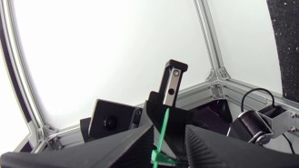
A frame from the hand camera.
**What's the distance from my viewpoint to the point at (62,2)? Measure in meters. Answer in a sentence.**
Looking through the camera, the point at (62,2) is about 0.698 meters away.

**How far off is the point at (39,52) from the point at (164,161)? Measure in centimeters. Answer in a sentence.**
The point at (164,161) and the point at (39,52) are 76.1 centimeters apart.

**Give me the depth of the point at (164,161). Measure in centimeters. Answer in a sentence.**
From where the picture was taken, the point at (164,161) is about 12.3 centimeters away.

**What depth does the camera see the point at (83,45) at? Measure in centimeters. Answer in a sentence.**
Relative to the camera, the point at (83,45) sits at a depth of 73.9 centimeters.

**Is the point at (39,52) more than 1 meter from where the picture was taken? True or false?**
false

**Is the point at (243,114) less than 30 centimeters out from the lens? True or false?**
false

